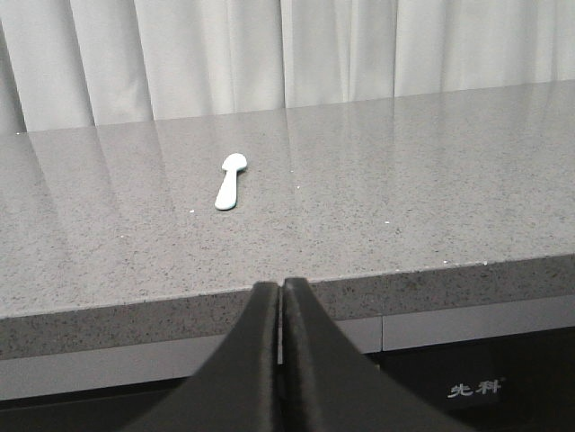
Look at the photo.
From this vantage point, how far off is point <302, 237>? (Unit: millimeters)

Its depth is about 404mm.

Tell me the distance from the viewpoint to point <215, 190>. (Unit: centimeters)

Around 52.8cm.

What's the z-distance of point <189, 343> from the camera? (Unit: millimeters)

359mm.

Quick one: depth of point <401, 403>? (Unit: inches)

Estimated at 2.6in.

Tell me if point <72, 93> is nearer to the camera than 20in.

no

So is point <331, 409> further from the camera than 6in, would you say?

no

